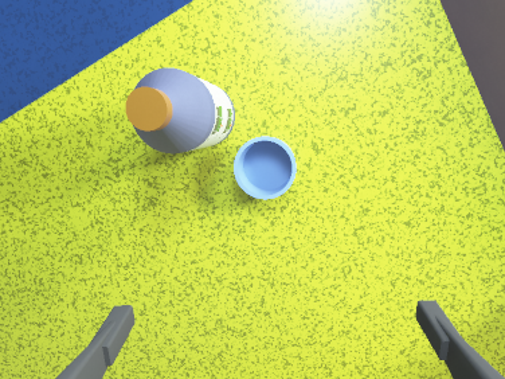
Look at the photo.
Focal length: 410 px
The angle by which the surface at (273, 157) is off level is 0°.
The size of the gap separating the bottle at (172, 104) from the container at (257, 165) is 0.022m.
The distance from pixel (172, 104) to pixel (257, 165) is 0.172m.
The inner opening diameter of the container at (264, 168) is 0.057m.
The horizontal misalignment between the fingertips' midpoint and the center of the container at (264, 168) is 0.036m.
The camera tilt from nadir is 11°.
